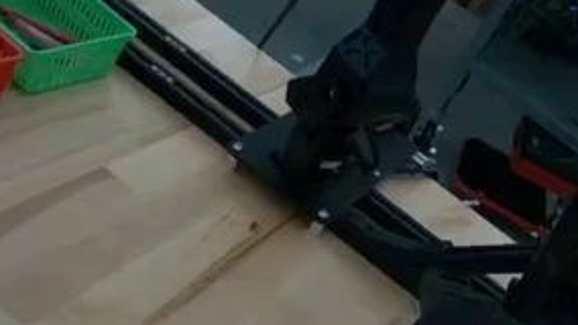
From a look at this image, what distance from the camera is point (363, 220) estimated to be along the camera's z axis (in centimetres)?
64.4

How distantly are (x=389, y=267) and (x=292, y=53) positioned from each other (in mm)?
2050

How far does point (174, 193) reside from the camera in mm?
615

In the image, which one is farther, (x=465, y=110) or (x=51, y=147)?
(x=465, y=110)

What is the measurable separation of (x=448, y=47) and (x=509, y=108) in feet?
1.641

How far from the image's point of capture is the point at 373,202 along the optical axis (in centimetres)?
67.5

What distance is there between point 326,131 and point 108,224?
20.1 centimetres

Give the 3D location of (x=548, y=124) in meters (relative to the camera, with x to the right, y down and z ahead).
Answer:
(0.873, -0.131, 2.129)

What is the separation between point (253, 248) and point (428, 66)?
2472 mm

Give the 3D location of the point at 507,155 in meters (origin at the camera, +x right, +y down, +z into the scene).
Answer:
(0.799, -0.029, 2.329)

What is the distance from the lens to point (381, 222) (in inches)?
26.54

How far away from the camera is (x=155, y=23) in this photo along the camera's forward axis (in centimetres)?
78.5

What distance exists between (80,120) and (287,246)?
220 millimetres

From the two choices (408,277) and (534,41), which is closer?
(408,277)

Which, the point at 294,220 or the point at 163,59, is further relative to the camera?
the point at 163,59

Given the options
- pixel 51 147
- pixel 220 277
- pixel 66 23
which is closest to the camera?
pixel 220 277

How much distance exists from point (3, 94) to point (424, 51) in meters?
2.581

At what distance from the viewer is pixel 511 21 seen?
2307 millimetres

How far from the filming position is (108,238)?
0.552 metres

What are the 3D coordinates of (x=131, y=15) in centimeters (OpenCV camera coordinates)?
(-16.7, -15.9, 77.8)

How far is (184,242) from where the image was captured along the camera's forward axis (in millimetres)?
574

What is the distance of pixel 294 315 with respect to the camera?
1.819ft

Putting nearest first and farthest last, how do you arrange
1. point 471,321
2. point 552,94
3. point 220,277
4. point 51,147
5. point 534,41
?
point 471,321
point 220,277
point 51,147
point 552,94
point 534,41
